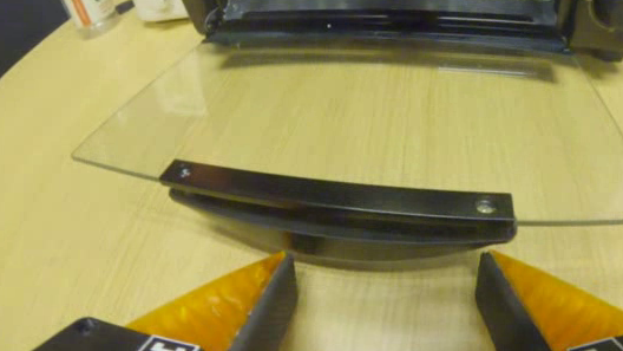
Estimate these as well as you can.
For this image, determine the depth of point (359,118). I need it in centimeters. Approximately 21.5 centimeters.
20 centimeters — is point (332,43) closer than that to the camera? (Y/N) N.
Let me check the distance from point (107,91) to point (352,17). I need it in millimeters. Approximately 219 millimeters.
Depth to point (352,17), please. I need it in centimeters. Approximately 23.6 centimeters.
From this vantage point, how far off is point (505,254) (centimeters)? Approximately 13.9 centimeters.
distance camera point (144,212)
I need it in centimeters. Approximately 18.7 centimeters.
